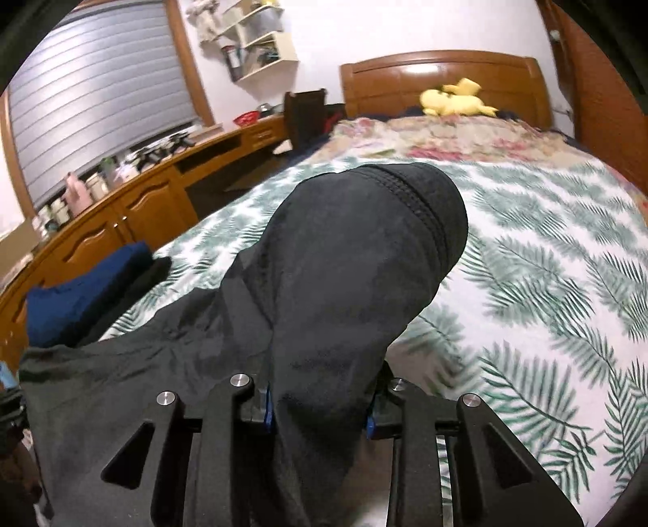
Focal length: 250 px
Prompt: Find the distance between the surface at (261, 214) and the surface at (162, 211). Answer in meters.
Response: 0.761 meters

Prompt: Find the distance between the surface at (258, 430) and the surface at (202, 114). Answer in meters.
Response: 2.055 meters

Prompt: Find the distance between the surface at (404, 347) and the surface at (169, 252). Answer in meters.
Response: 0.605 meters

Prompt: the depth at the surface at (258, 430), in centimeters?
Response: 6.6 centimeters

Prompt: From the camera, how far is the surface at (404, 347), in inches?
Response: 8.8 inches

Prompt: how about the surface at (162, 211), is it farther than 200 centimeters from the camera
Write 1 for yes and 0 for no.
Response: 0

